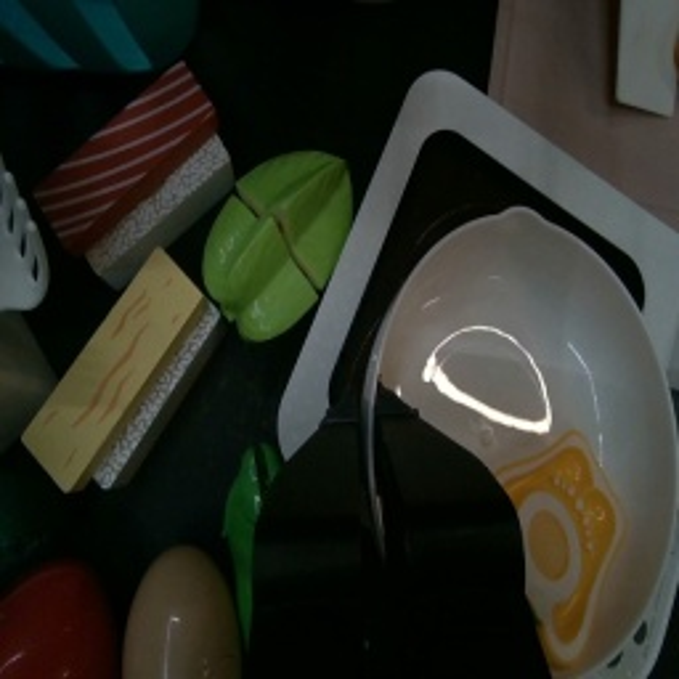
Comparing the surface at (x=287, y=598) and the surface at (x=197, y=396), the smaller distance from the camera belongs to the surface at (x=287, y=598).
